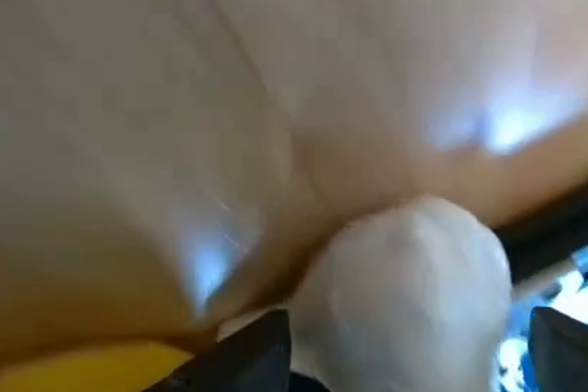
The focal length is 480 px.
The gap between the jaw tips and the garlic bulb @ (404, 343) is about 1.1 cm.
